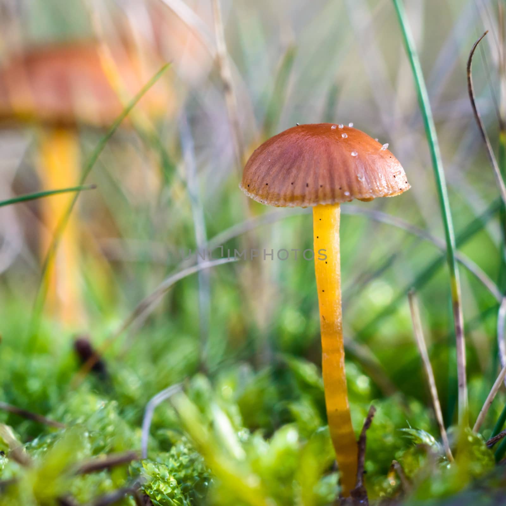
So how long's the mushroom stem at (x=333, y=341)? Tell me briefly.
It measures roughly 1.4 in.
Ignore everything else; how wide is the mushroom at (x=323, y=188)? Tell me briefly.
0.7 in or so.
What's the overall length of the brown twig at (x=427, y=370)? Tell me briefly.
My estimate is 0.9 in.
Estimate the physical length of the mushroom at (x=323, y=188) from the picture. Tell me briefly.
1.7 in.
